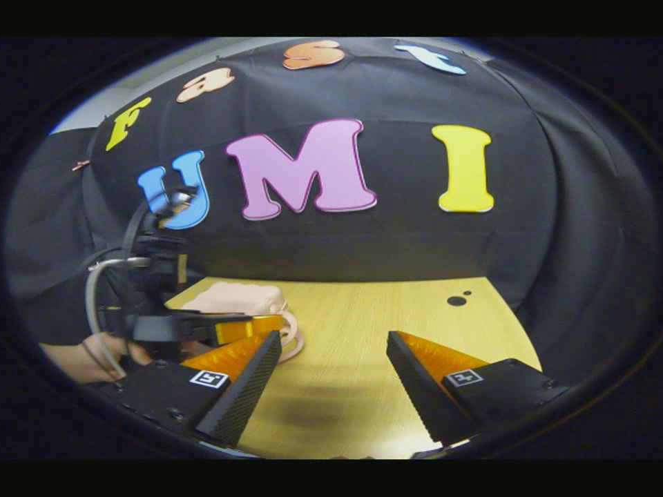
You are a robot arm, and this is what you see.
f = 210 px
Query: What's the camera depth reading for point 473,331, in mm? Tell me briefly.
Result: Depth: 381 mm.
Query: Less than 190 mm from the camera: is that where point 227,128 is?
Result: No.
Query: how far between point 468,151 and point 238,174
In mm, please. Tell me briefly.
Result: They're about 604 mm apart.
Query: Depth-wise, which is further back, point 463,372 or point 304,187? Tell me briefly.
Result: My answer is point 304,187.
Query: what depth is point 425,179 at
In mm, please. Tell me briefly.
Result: Around 440 mm.
